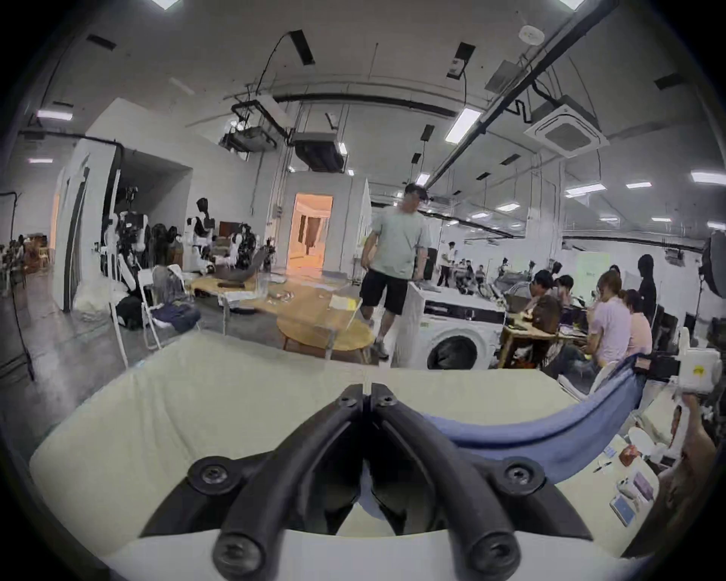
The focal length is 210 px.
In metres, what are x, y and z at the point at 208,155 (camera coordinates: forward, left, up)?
(3.242, 3.331, 2.927)

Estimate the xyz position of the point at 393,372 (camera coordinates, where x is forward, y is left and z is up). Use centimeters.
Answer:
(90.1, -13.4, -35.9)

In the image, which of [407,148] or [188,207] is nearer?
[188,207]

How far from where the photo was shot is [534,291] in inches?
63.14

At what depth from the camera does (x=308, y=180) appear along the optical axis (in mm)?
5533

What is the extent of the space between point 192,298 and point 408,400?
72.85 inches

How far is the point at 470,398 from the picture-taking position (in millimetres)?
730

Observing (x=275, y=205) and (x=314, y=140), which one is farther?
(x=275, y=205)

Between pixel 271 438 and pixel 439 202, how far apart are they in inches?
343.12

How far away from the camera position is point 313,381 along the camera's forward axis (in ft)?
2.421

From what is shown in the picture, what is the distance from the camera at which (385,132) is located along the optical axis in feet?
19.422

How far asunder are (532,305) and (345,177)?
566.1 cm

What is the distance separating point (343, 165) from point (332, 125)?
6.383ft

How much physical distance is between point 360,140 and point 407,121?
1.945m

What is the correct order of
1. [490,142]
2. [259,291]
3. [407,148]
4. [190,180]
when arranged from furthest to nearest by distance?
[407,148] > [490,142] > [190,180] > [259,291]

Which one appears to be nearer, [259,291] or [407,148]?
[259,291]

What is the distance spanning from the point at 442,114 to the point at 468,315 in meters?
3.550

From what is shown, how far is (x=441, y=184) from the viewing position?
24.320 feet

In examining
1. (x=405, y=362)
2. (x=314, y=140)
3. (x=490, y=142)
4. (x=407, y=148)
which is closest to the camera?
(x=405, y=362)

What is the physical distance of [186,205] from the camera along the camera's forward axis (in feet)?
10.214

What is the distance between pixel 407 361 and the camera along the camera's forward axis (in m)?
1.293

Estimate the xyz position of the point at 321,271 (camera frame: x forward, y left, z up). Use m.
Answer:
(6.125, 1.196, 0.564)

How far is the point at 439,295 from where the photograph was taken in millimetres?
1338
